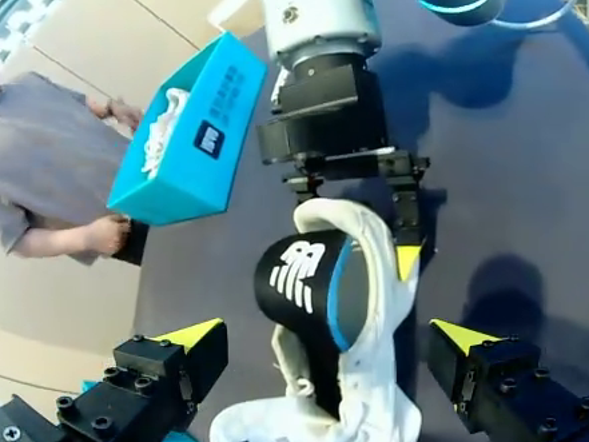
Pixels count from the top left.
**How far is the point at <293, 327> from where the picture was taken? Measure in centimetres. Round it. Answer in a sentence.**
The estimated depth of the point at <293, 327> from the camera is 17 cm.

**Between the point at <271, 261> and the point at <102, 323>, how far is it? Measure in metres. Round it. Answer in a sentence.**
The Euclidean distance from the point at <102, 323> to the point at <271, 261> measures 1.79 m.

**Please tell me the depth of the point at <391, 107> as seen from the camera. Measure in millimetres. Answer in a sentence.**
From where the picture was taken, the point at <391, 107> is about 336 mm away.

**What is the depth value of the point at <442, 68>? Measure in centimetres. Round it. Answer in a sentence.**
From where the picture was taken, the point at <442, 68> is about 30 cm away.

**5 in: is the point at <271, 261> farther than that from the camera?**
Yep

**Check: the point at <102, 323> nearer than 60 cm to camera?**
Nope

